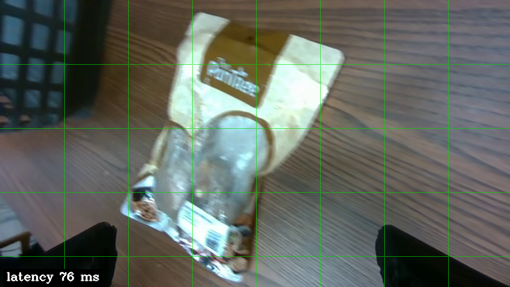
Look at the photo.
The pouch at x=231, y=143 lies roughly 0.13 m from the fingertips.
